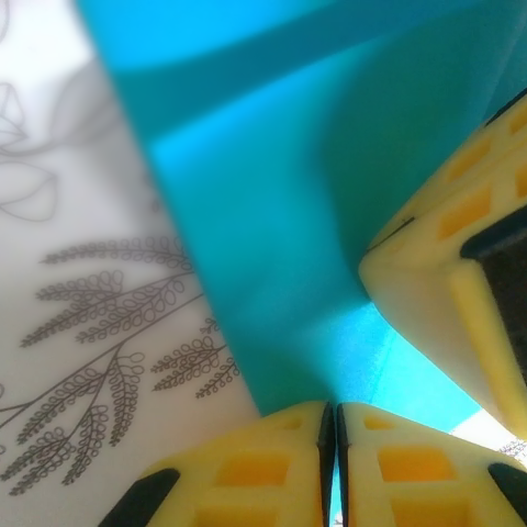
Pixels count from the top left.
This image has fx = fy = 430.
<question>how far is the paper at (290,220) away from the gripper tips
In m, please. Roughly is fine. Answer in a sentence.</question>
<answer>It measures 0.05 meters.</answer>
